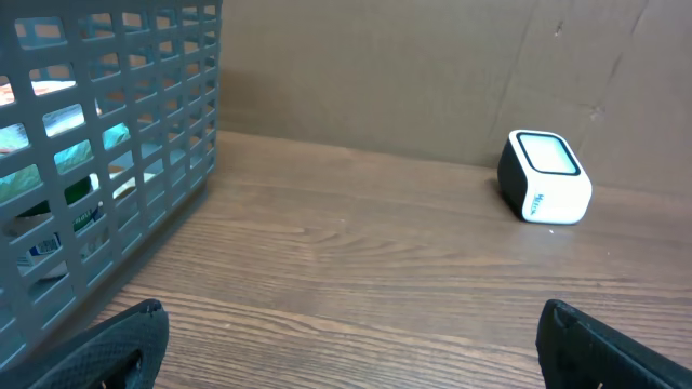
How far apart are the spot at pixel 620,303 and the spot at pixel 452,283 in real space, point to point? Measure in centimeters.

17.3 cm.

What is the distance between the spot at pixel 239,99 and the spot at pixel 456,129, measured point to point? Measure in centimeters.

38.5 cm.

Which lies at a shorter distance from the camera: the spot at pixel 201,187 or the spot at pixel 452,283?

The spot at pixel 452,283.

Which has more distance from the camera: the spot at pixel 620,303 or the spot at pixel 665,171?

The spot at pixel 665,171.

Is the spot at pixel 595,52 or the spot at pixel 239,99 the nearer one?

The spot at pixel 595,52.

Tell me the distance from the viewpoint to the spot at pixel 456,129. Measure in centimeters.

59.5 cm.

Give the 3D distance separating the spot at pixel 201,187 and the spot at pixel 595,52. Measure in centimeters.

58.4 cm.

